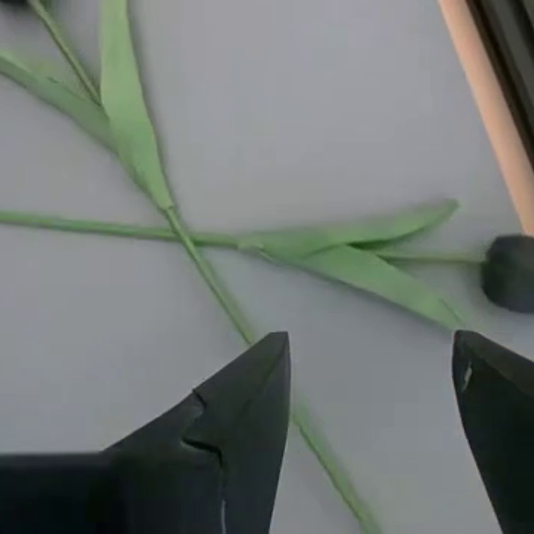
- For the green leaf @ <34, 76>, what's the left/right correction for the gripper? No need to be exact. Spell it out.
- Fourteen centimetres left
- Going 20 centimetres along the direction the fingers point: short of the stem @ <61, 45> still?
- No
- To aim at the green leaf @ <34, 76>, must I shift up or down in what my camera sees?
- Up
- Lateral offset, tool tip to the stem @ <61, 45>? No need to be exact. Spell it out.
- Thirteen centimetres left
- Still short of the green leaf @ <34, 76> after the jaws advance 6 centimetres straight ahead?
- Yes
